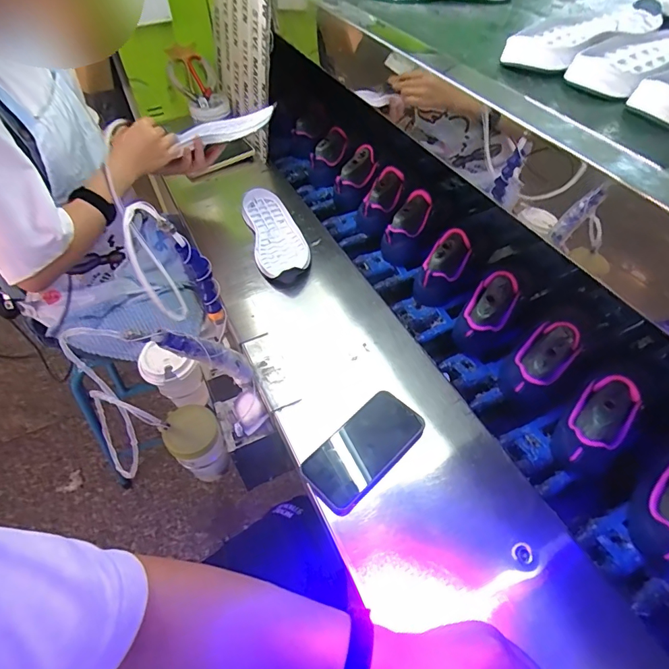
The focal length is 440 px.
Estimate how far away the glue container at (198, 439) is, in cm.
65.9
